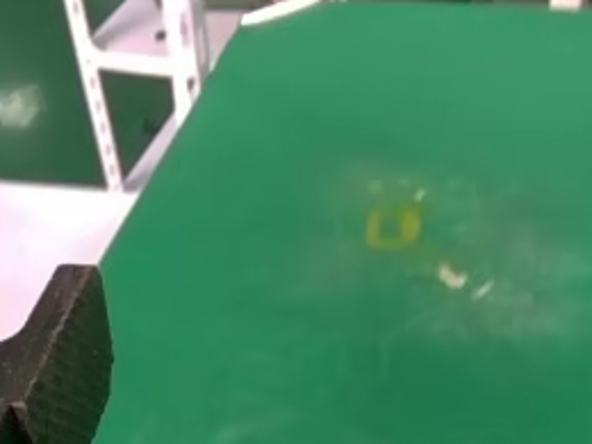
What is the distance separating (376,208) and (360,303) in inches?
3.42

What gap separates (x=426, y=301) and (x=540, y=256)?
0.080 metres

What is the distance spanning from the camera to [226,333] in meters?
0.545

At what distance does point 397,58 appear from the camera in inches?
30.03

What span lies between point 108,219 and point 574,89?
38.7cm

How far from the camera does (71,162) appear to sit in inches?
95.01

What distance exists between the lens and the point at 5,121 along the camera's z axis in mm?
2561

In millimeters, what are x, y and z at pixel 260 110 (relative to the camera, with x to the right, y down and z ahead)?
(-24, -81, 720)

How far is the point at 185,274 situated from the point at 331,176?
12.8 centimetres

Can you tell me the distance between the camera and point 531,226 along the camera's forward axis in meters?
0.606

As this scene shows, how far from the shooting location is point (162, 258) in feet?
1.963

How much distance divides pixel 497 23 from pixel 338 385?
397 mm

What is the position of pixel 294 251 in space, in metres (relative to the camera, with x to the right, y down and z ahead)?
(0.000, 0.018, 0.599)

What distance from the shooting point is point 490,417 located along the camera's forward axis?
492 mm

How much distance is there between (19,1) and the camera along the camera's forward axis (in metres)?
3.047

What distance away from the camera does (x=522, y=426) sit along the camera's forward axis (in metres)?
0.487

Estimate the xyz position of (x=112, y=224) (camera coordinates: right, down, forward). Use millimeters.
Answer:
(-149, 2, 823)
